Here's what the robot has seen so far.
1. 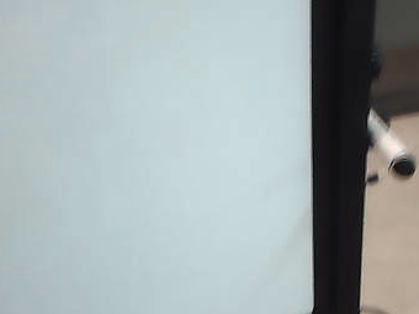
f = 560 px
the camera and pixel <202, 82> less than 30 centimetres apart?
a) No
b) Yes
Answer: a
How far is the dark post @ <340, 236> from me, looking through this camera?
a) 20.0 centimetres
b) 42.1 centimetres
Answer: b
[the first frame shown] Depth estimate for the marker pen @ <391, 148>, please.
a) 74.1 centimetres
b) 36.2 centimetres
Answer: b
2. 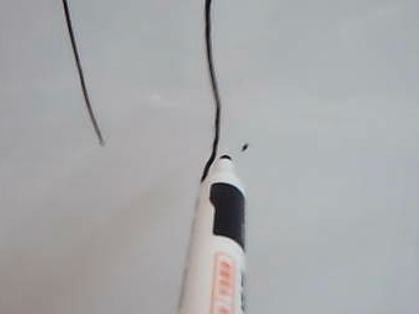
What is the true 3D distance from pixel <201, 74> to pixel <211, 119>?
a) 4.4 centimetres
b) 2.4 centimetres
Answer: b
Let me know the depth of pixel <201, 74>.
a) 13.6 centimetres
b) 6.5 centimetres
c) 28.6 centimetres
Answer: c
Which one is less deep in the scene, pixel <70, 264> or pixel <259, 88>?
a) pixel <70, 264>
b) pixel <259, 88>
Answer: b
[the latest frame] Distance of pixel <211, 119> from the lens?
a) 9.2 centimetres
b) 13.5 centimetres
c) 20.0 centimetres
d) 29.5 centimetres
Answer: d
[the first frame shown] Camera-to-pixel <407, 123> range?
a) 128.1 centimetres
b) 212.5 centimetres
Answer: b
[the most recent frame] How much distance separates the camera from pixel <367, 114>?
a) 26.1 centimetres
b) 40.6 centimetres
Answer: a
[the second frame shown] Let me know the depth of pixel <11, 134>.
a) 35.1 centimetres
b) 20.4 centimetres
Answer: a
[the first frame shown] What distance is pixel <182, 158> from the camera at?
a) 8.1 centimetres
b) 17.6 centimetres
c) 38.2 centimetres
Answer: c
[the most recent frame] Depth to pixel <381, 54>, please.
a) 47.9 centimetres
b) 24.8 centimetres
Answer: b
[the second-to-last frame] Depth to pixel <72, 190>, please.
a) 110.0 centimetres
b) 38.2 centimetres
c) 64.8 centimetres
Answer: b
